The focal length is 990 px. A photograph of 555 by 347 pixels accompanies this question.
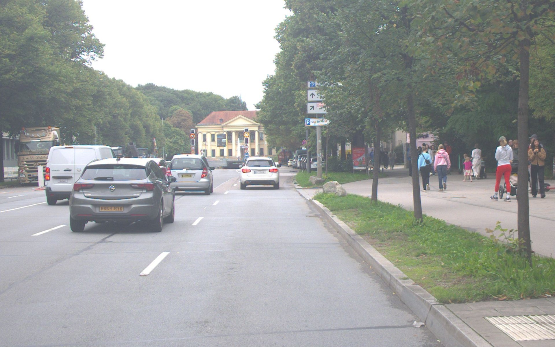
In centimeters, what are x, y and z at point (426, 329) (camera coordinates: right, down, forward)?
(130, 136, 853)

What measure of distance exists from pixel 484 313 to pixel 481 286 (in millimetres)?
1127

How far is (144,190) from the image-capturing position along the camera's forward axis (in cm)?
1845

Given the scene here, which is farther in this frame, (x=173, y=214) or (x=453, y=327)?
(x=173, y=214)

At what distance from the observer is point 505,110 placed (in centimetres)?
4860

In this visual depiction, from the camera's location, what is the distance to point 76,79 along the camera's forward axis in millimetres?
64750

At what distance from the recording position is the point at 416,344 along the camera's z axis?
26.1ft

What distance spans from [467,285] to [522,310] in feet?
5.12

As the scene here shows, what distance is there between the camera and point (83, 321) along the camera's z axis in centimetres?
898

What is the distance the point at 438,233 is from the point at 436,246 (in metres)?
1.78

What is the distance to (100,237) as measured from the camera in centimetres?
1734

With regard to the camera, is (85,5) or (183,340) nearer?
(183,340)

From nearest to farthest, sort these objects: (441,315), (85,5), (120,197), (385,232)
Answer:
(441,315) → (385,232) → (120,197) → (85,5)

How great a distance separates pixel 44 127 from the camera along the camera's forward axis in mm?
64585

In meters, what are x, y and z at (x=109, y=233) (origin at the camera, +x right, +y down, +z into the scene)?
(-3.03, 1.16, 18.14)

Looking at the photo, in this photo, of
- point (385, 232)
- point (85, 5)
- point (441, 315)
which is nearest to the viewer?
point (441, 315)

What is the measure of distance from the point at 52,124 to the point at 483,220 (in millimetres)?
57099

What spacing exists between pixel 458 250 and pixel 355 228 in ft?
17.3

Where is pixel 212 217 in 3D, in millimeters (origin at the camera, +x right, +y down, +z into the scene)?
(-1438, 1083, 22636)

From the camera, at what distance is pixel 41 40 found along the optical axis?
61265mm

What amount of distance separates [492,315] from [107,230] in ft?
38.2

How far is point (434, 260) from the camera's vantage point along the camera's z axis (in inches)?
472

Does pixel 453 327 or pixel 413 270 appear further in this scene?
pixel 413 270
